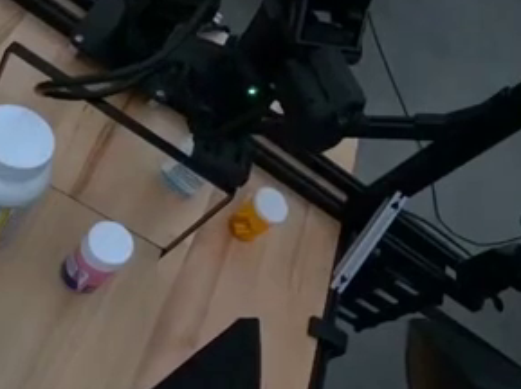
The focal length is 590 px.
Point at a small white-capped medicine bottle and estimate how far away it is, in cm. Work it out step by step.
Location: (105, 251)
Edges: (81, 241), (113, 273)
Size in pixels = sqrt((113 - 81)**2 + (273 - 241)**2) = 45 px
True size ~ 3.6 cm
Distance = focal length * true size / size in pixels = 590 * 3.6 / 45 = 47.2 cm
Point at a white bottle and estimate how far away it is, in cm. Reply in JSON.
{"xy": [4, 152], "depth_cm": 39.2}
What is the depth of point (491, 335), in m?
2.49
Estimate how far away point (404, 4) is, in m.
3.34
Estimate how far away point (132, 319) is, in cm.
59.4
